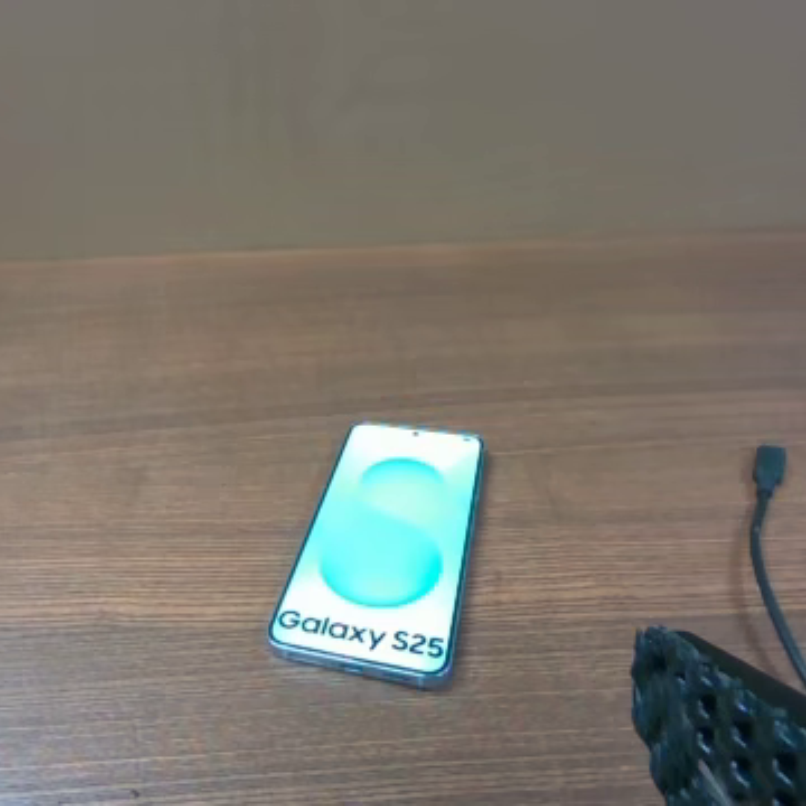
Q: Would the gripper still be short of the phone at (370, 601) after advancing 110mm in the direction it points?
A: yes
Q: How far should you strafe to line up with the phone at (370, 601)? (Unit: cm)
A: From here, 2.4cm to the right.
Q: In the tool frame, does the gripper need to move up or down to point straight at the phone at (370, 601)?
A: Shift down.
